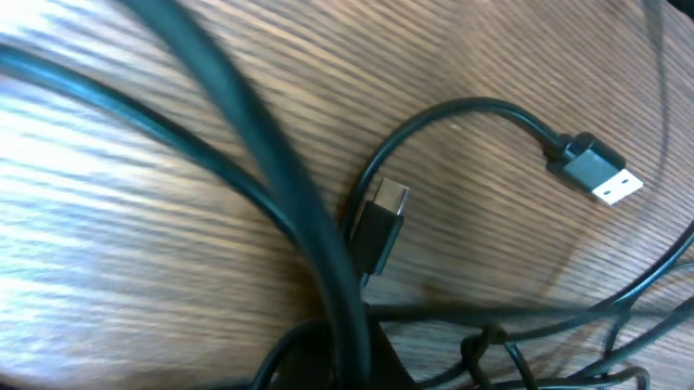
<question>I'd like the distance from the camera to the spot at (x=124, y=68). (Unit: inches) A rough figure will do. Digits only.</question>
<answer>3</answer>
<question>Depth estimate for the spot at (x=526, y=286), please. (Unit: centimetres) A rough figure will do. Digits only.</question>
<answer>13</answer>
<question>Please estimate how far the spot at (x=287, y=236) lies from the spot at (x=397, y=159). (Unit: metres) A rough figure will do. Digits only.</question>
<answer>0.04</answer>
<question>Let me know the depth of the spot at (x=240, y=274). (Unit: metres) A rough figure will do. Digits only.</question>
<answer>0.09</answer>
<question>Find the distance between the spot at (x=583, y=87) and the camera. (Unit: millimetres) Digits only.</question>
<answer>113</answer>
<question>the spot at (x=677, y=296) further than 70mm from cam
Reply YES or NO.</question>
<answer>YES</answer>
